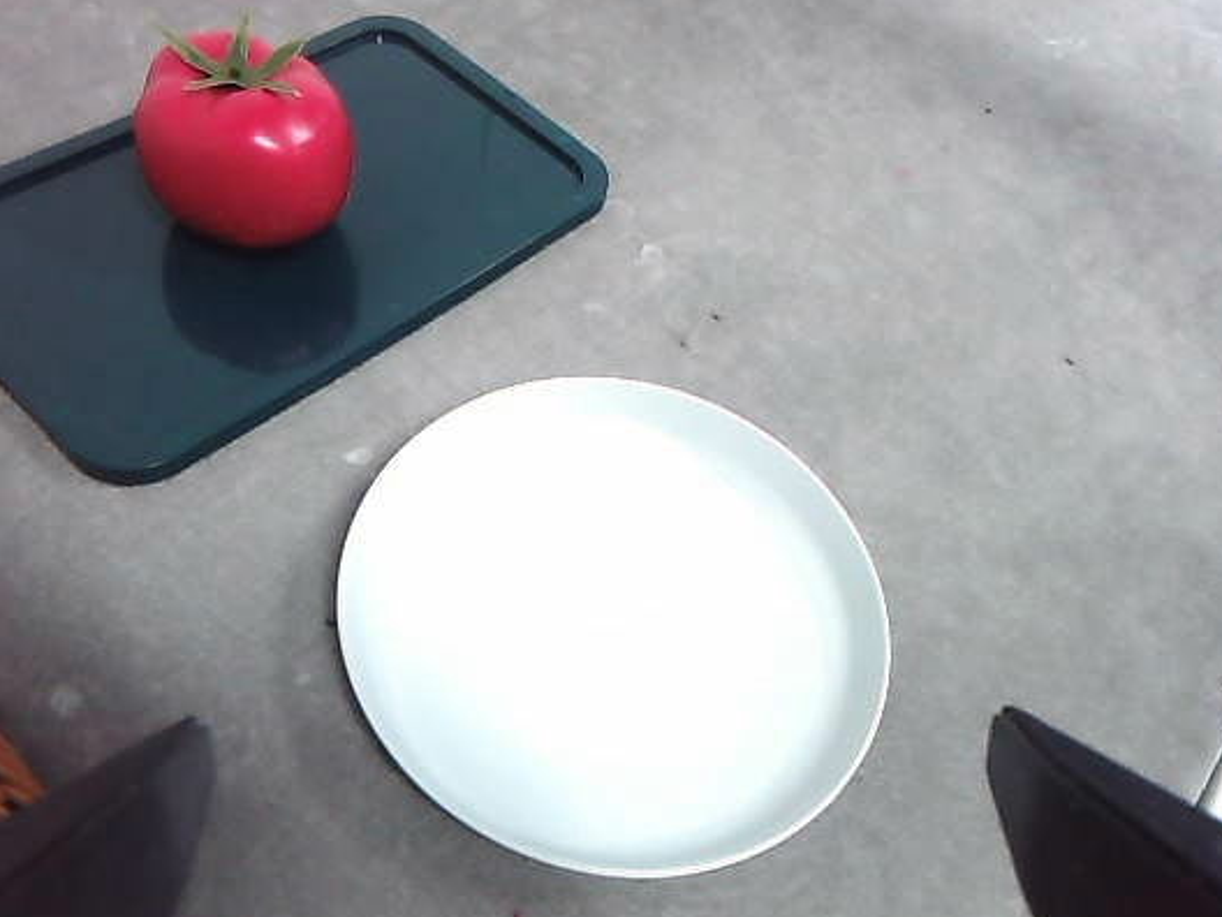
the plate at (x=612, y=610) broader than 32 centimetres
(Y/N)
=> N.
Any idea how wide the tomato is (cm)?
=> 8.0 centimetres.
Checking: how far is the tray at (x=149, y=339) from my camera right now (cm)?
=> 39.7 centimetres.
